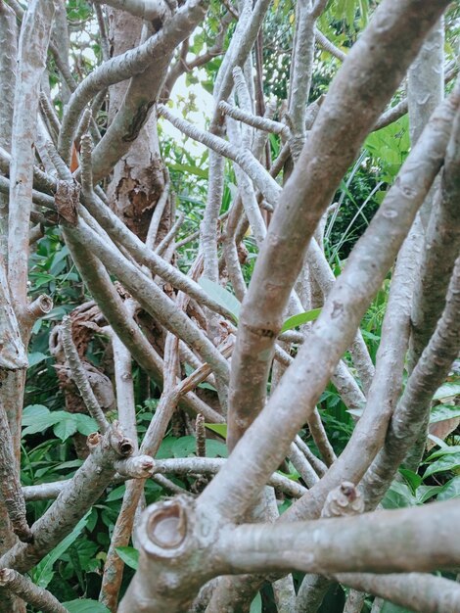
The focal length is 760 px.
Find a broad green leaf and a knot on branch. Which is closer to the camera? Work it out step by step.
Broad green leaf: at (57, 553), depth ≈ 106.2 cm
Knot on branch: at (344, 501), depth ≈ 59.9 cm
Depths: 59.9 < 106.2
Closer: knot on branch
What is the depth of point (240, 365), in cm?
66.7
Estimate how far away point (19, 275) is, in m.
0.91
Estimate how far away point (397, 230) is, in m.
0.61
